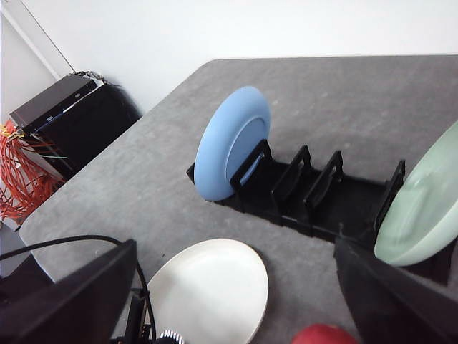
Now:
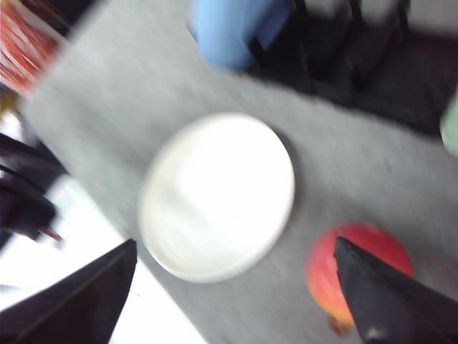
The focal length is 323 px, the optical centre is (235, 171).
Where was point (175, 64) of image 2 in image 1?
[168, 194]
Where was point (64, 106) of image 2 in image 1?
[60, 228]
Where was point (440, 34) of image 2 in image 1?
[367, 179]
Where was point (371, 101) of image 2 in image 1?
[323, 225]
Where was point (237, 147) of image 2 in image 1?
[219, 263]
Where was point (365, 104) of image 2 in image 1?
[319, 227]
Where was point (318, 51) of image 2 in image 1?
[282, 188]
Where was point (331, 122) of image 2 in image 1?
[296, 242]
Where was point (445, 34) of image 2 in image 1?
[371, 180]
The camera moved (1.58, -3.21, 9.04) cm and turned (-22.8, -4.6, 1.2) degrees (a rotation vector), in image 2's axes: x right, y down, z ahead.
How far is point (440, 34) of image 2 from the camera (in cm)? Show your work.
In image 1: (367, 179)
Lens distortion: small
With the camera's turn undone = (367, 179) rotated by (22.8, 4.6, -1.2) degrees = (409, 39)
Disparity in x = 409 - 440 = -31 px
Pixels from centre = 409 - 235 = 174 px
Depth = (focal length * move right - pixels from centre * move ahead) / disparity = (323 * 1.58 - 174 * 9.04) / (-31) = (510.34 - 1572.96) / (-31) = -1062.62 / (-31) = 34.3 cm
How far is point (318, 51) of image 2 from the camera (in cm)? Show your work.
In image 1: (282, 188)
Lens distortion: small
With the camera's turn undone = (282, 188) rotated by (22.8, 4.6, -1.2) degrees = (312, 53)
Disparity in x = 312 - 318 = -6 px, too small to triangulate
Depth by eye ~ 36.4 cm
